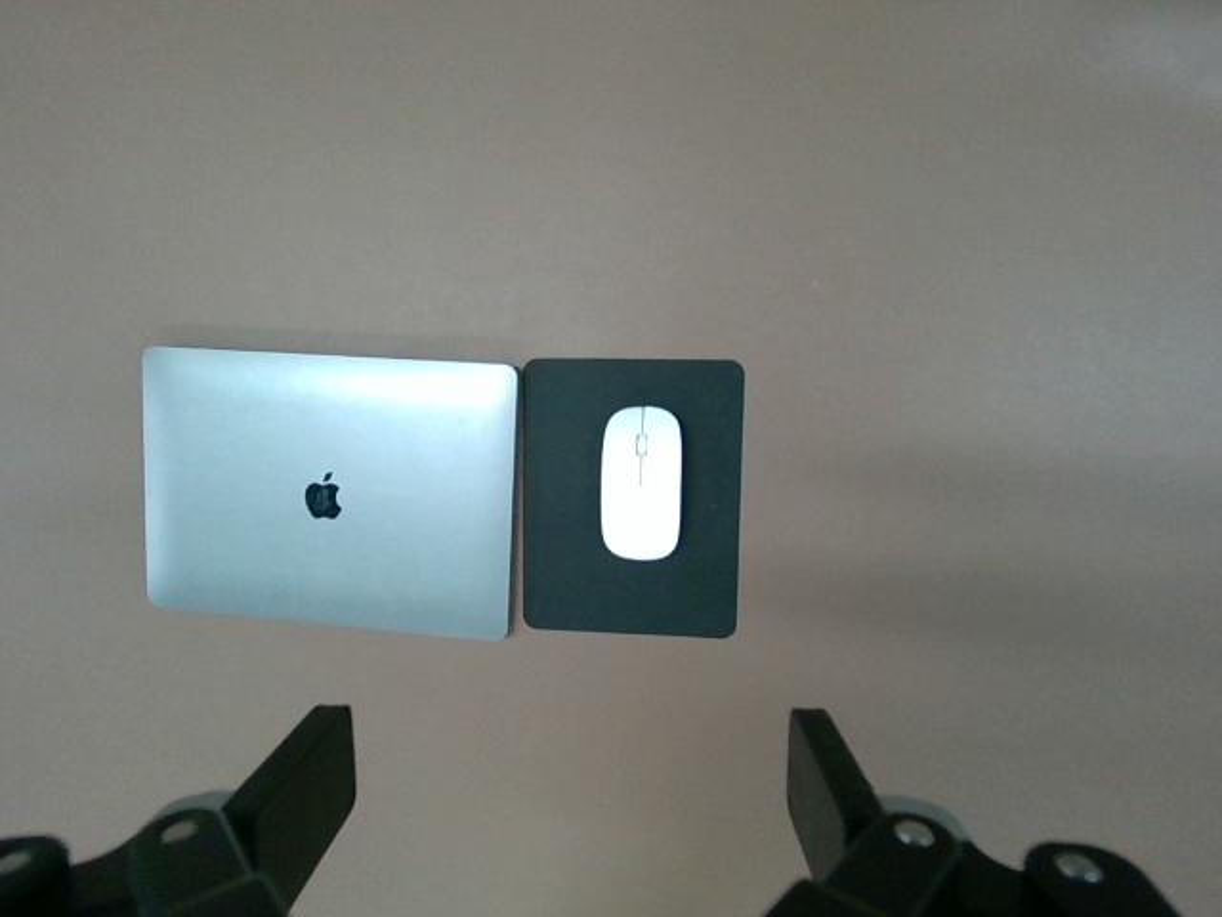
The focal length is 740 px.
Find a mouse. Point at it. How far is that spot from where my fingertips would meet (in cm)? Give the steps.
Where the fingertips would meet: pixel (570, 746), depth ≈ 16.4 cm
Mouse: pixel (642, 438), depth ≈ 53.5 cm
Ahead = object depth - fingertip depth = 53.5 - 16.4 = 37.1 cm
Right of the fingertips ≈ 2.9 cm
Down from the fingertips ≈ -8.3 cm
Total distance = sqrt(ahead^2 + right^2 + down^2) = sqrt(37.1^2 + 2.9^2 + (-8.3)^2) = 38.1 cm
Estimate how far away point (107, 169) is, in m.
0.573
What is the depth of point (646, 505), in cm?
54.0
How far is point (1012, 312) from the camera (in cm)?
51.6
